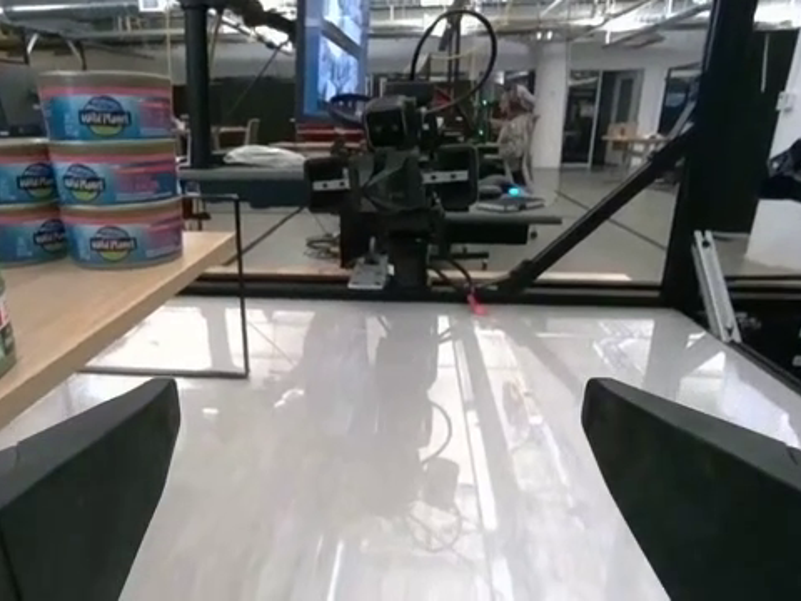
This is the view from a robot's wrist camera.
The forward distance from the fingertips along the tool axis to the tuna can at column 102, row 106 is 10.1 inches.
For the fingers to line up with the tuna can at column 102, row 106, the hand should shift 6.1 inches left.
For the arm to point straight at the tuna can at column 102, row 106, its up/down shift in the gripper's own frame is 2.3 inches up.
